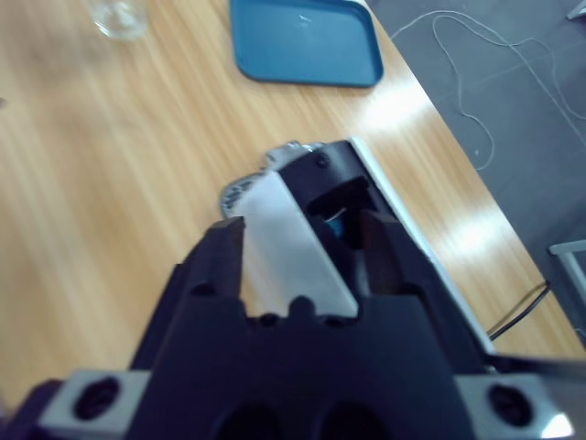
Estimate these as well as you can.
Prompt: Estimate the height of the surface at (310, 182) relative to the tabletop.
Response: Roughly 21.9 cm

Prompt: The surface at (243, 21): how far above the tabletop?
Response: Roughly 0.0 cm

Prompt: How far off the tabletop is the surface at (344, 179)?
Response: Roughly 22.0 cm

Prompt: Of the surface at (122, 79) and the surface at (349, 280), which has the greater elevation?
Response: The surface at (349, 280)

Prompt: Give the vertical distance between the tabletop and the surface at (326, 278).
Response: Roughly 21.8 cm

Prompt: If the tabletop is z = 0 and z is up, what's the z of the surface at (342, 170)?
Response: Roughly 21.9 cm

